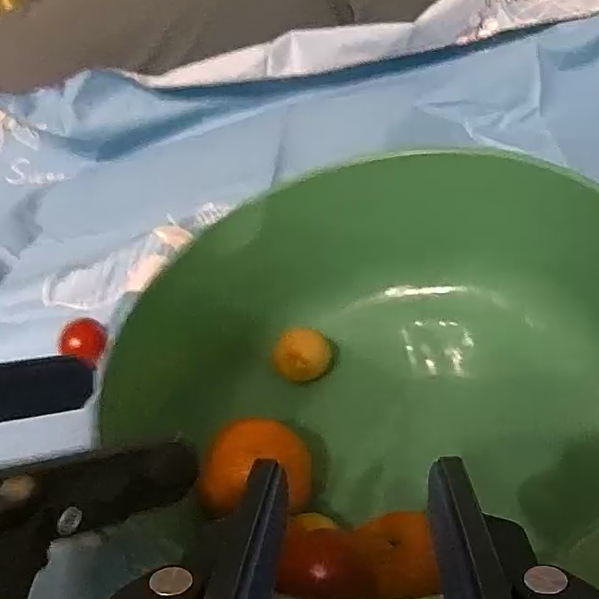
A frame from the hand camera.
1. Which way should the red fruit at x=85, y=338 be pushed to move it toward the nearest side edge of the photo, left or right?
left
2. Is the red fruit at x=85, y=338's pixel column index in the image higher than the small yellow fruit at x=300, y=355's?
no
